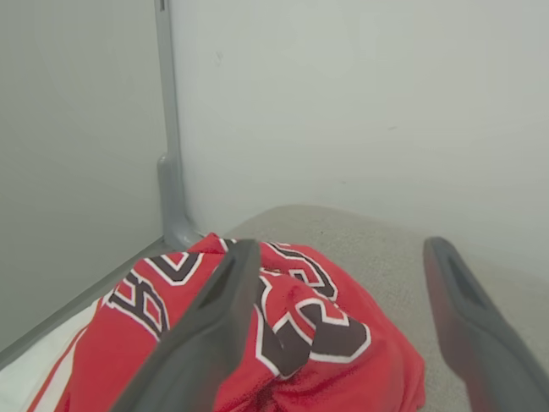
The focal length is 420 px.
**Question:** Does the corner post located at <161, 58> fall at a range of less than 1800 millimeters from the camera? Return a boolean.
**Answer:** True

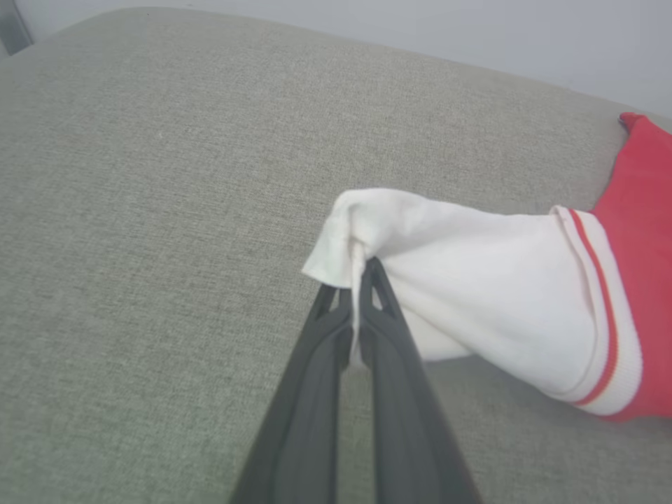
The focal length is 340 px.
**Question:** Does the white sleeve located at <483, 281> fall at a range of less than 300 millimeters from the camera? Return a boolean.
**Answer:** True

